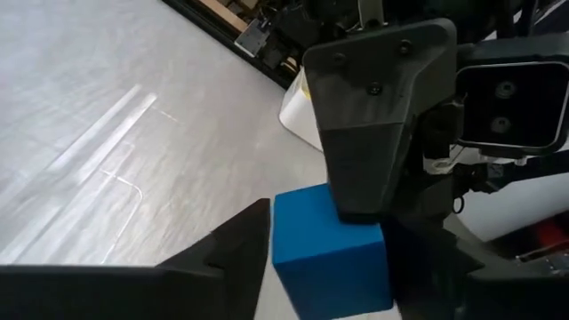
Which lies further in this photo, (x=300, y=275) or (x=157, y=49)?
(x=157, y=49)

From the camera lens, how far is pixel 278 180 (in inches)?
18.15

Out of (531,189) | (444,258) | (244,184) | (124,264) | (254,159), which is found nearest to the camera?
(444,258)

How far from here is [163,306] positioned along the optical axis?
3.8cm

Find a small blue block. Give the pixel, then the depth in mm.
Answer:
(329, 244), 77 mm

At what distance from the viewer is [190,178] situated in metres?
0.36

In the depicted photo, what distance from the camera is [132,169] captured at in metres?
0.33

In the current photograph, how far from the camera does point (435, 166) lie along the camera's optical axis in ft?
0.50

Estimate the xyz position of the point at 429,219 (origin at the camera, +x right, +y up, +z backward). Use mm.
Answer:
(69, -27, -139)

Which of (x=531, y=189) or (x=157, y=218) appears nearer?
(x=157, y=218)

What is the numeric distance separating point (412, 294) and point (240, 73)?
22.04 inches

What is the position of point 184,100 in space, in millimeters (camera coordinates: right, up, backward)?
(-156, 94, -438)

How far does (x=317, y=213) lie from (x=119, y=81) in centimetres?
40.2

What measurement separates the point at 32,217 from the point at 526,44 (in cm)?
36.4

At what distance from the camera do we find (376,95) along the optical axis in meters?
0.10

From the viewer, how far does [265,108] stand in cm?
55.7

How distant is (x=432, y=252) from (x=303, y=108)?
45.3 cm

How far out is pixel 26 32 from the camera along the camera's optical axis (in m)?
0.35
